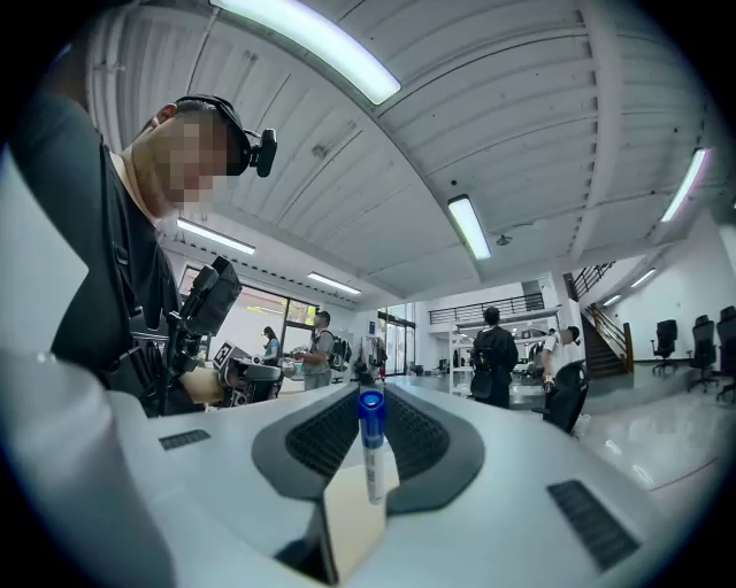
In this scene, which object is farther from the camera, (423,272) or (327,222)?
(423,272)

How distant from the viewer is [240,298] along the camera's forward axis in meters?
3.525

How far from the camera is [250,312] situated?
143.59 inches

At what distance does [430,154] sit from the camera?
1237 mm

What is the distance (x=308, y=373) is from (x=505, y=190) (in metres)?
2.983

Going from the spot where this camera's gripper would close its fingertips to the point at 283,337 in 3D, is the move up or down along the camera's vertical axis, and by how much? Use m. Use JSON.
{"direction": "down", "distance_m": 0.980}

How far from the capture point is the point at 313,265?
3345 mm

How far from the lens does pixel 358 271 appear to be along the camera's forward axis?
11.106 feet

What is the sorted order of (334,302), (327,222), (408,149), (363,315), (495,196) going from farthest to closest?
(363,315)
(334,302)
(327,222)
(495,196)
(408,149)

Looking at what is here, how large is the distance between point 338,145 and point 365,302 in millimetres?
4202

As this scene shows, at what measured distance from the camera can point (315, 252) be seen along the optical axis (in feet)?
8.917

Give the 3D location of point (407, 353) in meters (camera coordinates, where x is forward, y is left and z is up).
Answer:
(5.395, -1.204, -1.824)

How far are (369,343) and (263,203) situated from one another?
15.106 feet

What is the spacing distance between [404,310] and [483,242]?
3.915m

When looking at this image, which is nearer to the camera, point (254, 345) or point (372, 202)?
point (372, 202)

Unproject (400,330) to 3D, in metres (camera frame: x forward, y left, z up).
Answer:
(5.529, -0.987, -1.088)

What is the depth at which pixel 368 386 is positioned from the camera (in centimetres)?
489.3

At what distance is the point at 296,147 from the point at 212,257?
3239 mm

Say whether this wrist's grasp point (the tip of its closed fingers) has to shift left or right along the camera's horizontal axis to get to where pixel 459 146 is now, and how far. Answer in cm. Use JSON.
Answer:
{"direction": "right", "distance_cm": 76.7}

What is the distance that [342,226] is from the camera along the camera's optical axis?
2.256 metres

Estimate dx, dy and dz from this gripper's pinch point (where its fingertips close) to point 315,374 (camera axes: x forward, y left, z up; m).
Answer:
(1.740, 0.618, -0.845)

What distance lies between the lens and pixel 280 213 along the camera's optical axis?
2000 mm

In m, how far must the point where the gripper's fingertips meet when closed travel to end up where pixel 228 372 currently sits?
0.346

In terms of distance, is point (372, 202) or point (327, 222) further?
point (327, 222)

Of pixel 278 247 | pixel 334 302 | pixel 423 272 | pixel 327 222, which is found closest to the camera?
pixel 327 222

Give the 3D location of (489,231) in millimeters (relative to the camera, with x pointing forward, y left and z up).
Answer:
(2004, -1607, 884)

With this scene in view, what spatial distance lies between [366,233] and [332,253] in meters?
0.802
